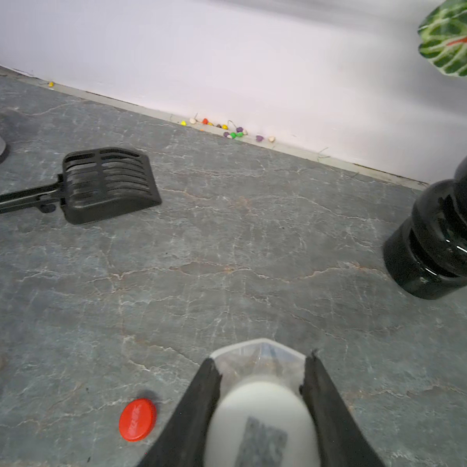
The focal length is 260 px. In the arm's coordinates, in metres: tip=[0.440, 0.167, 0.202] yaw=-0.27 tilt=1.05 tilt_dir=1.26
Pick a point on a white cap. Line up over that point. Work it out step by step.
White cap: at (260, 408)
Where the gripper would land: (245, 399)
Offset right in the picture ≈ -0.002 m
Offset up in the picture ≈ -0.009 m
Picture right, in the arm's axes = (cos(yaw), sin(yaw)) = (cos(-0.27), sin(-0.27)) = (0.964, -0.267)
Picture up, in the arm's axes = (-sin(yaw), cos(yaw)) = (0.267, 0.964)
Move = offset right · picture right + offset up · picture up = -0.002 · (0.964, -0.267) + (-0.009) · (0.267, 0.964) = (-0.004, -0.008) m
Target = tip + move = (0.440, 0.167) + (-0.004, -0.008) = (0.436, 0.159) m
Length of the move = √((-0.004)² + (-0.008)²) = 0.009 m
Already lined up (within 0.02 m)? 0.009 < 0.02, so yes
